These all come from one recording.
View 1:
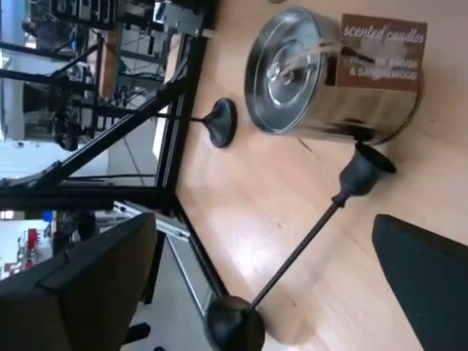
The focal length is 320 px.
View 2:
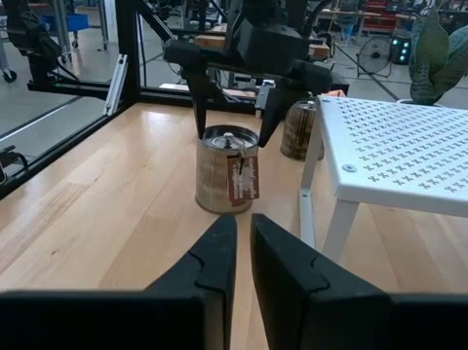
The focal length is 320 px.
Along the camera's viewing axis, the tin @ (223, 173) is 14.6 in out.
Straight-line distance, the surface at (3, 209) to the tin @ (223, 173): 10.7 in.
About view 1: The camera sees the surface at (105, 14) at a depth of 12.5 in.
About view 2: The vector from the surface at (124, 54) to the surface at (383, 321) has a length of 30.1 in.
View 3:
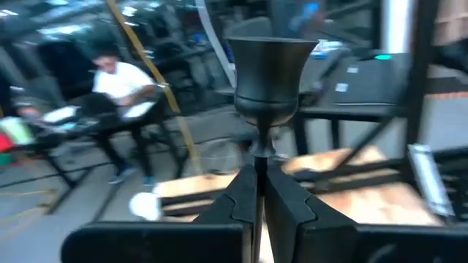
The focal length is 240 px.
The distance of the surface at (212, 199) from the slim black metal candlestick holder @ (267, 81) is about 26.8 in.
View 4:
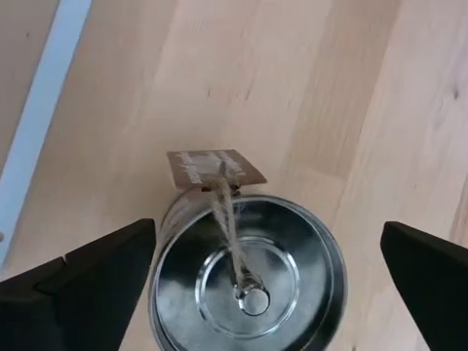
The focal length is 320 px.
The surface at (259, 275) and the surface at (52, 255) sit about 5.4 in from each other.
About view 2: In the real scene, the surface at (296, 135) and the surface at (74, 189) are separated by 13.7 in, point to point.
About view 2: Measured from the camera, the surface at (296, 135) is 20.8 in away.
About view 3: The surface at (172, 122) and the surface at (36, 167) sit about 82.9 in from each other.
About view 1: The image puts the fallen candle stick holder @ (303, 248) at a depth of 10.5 in.
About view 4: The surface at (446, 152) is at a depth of 9.2 in.
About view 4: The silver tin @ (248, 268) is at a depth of 4.7 in.
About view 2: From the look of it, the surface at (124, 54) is 27.4 in from the camera.
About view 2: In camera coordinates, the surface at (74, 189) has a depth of 16.3 in.
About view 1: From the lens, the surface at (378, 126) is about 8.0 in away.
